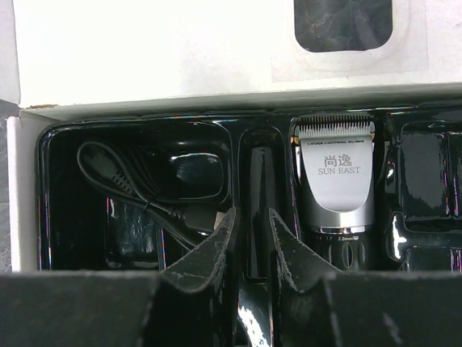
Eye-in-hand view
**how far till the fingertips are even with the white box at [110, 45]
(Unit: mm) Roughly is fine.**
about 68 mm

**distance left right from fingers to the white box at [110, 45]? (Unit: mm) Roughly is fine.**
70 mm to the left

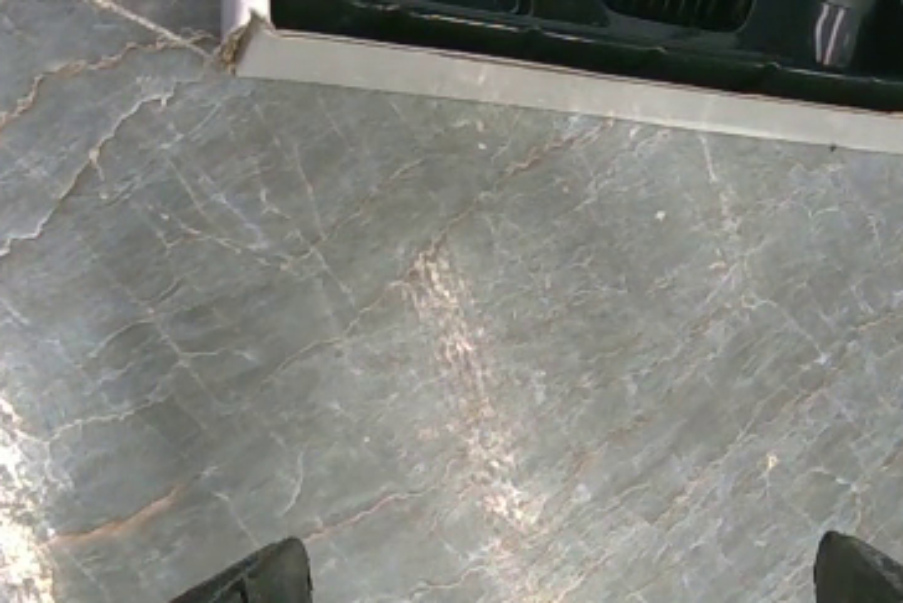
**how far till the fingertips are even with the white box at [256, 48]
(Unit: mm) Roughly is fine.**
about 131 mm

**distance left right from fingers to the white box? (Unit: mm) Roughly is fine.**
71 mm to the left

